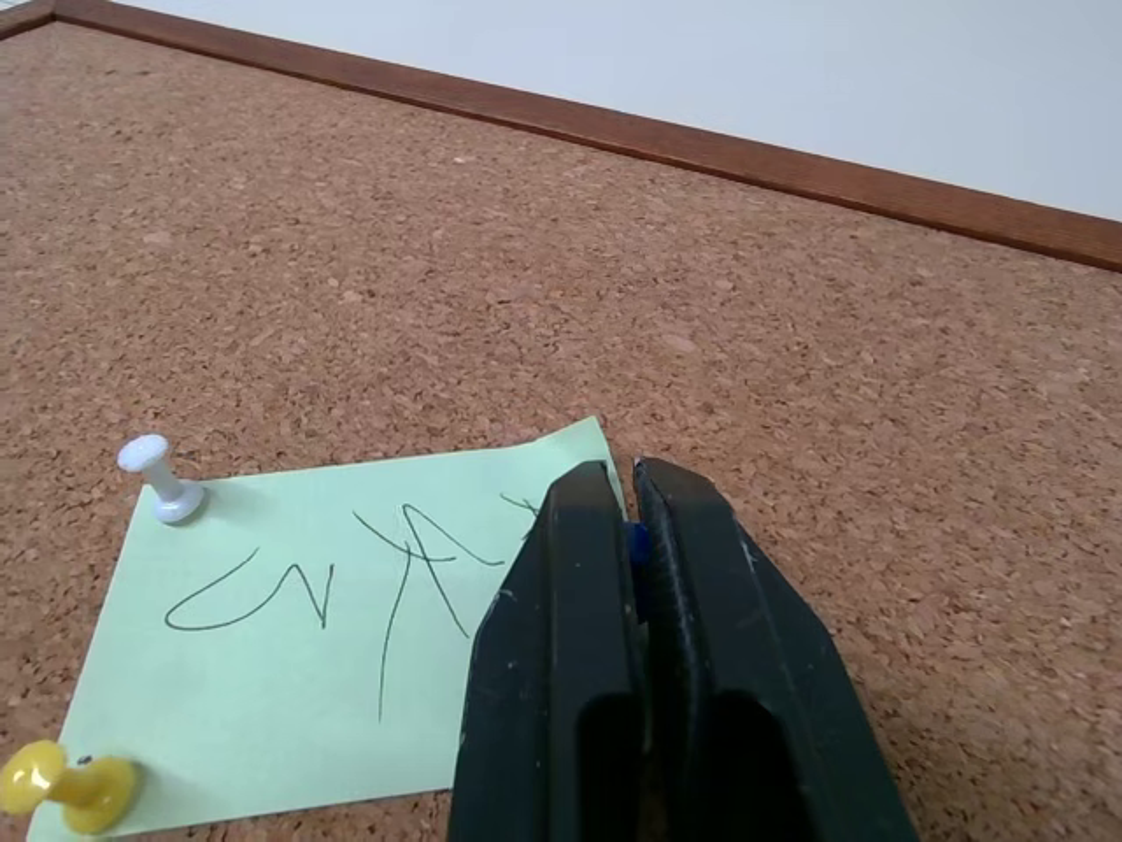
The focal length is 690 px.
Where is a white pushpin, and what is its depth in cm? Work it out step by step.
Position in the image: (163, 483)
Opposite edges: (131, 440), (190, 516)
Apparent span = sqrt((190 - 131)**2 + (516 - 440)**2) = 96 px
Actual span ~ 1.4 cm
Depth = focal length * actual span / apparent span = 690 * 1.4 / 96 = 10.1 cm
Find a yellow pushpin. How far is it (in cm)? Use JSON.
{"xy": [69, 783], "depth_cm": 7.2}
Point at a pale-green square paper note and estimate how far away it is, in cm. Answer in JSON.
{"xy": [335, 658], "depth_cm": 9.2}
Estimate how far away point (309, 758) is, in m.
0.084
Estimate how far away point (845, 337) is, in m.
0.133
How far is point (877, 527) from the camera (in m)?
0.105
